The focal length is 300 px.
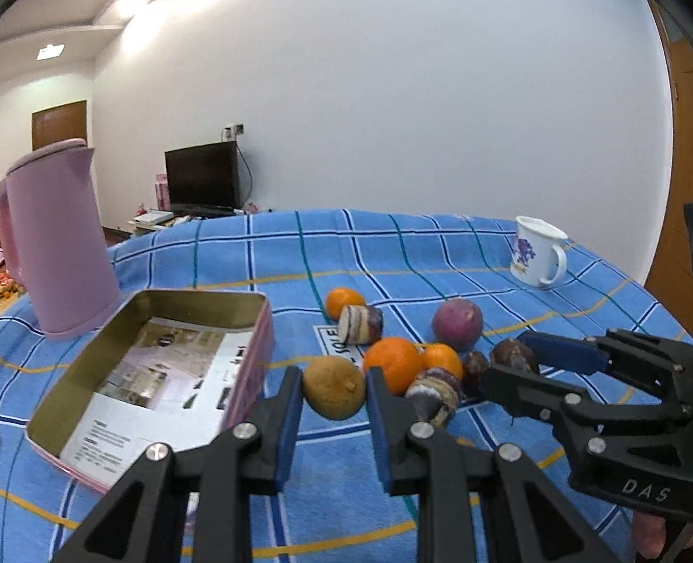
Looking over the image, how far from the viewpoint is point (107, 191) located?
261.3 cm

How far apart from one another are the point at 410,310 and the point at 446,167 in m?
1.17

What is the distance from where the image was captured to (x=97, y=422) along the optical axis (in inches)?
5.80

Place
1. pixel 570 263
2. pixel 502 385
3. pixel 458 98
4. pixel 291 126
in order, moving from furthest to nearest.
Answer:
pixel 291 126 > pixel 458 98 > pixel 570 263 > pixel 502 385

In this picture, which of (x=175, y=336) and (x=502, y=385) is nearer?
(x=502, y=385)

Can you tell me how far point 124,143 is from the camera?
85.13 inches

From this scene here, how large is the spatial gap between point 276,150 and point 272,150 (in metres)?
0.03

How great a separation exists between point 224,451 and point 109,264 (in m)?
0.37

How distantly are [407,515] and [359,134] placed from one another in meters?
1.52

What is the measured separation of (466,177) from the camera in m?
1.24

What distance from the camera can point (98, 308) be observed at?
0.856 ft

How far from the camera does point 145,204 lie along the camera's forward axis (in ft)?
7.59

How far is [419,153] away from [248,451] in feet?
4.73

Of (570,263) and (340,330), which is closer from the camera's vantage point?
(340,330)

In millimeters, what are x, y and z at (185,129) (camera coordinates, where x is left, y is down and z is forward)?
(1211, -1198, 1776)

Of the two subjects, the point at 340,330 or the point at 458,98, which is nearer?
the point at 340,330

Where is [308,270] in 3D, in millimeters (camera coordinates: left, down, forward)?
(51, -15, 392)

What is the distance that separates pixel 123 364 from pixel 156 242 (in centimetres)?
22.8

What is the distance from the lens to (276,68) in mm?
1352

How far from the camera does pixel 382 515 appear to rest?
0.13m

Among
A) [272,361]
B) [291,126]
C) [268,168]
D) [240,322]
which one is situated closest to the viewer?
[272,361]

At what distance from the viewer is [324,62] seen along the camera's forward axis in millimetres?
1249

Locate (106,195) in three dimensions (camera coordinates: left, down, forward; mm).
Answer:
(2990, -1166, 2654)
